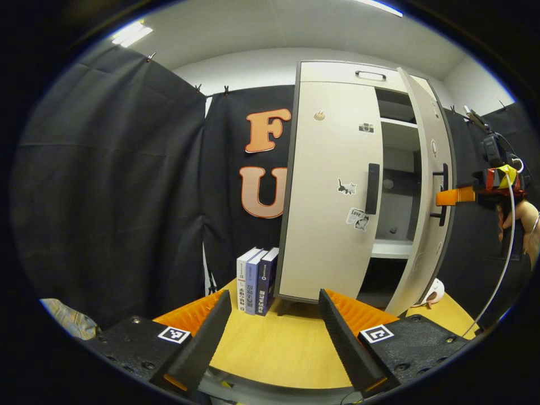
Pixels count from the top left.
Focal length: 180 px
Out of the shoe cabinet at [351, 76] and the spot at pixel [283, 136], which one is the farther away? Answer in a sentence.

The spot at pixel [283, 136] lies farther out.

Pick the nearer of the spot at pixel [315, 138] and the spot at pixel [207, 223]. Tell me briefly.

The spot at pixel [315, 138], by the look of it.

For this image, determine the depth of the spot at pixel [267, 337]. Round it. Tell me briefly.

About 41 cm.

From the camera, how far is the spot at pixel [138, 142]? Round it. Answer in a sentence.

That's 66 cm.

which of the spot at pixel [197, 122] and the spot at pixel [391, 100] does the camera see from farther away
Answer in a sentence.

The spot at pixel [197, 122] sits farther back.

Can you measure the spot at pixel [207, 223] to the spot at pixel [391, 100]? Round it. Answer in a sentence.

My estimate is 125 cm.

